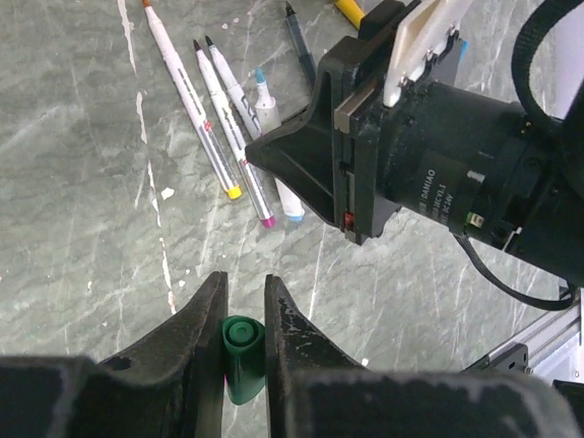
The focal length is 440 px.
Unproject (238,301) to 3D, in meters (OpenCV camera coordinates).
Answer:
(-0.039, 0.060, 0.316)

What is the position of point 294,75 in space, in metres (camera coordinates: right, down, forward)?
(0.001, -0.110, 0.339)

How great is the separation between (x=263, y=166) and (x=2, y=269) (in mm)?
155

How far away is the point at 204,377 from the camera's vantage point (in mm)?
78

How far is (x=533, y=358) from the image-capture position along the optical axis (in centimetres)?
62.7

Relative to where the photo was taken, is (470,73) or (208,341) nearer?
(208,341)

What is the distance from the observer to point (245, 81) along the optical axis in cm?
31.2

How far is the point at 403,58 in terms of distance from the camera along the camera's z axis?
159 millimetres

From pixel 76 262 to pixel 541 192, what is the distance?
232 mm

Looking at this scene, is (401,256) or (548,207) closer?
(548,207)

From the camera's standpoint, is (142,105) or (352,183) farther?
(142,105)

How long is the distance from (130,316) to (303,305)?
0.14 meters

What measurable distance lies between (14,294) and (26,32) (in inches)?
5.51

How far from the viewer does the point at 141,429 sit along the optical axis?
0.05 m

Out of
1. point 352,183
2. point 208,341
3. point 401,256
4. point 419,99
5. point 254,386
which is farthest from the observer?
point 401,256

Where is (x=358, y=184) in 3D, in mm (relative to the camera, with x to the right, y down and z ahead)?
(28, -15, 194)

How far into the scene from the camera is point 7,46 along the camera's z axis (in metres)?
0.22

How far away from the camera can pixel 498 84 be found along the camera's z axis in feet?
1.74

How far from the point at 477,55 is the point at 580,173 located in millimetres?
420

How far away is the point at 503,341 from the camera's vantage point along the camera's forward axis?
572 mm

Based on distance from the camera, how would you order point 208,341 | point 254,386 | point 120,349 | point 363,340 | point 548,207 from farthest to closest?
point 363,340, point 120,349, point 548,207, point 254,386, point 208,341

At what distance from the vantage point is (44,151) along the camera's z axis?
0.23m

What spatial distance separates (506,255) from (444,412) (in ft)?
1.94
